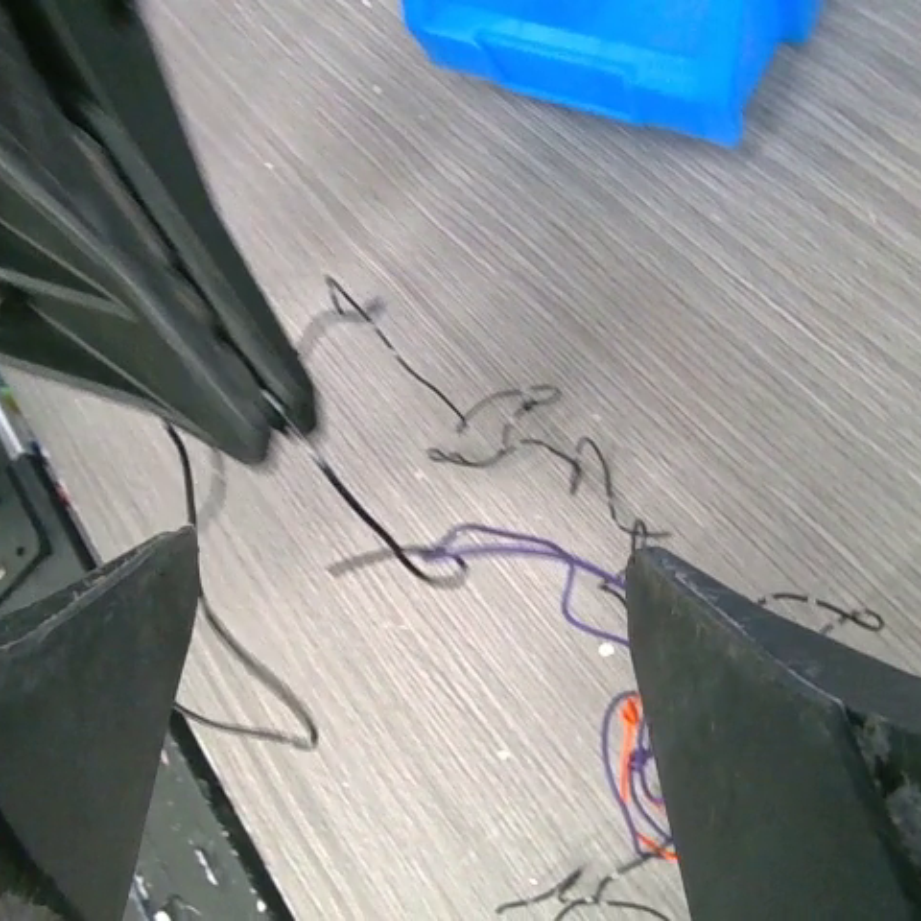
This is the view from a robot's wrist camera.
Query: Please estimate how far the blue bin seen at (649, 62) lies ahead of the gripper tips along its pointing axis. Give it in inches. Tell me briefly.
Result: Roughly 9.1 inches ahead of the tips.
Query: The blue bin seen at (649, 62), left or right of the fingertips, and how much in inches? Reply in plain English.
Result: 3.4 inches right to line up with the blue bin seen at (649, 62).
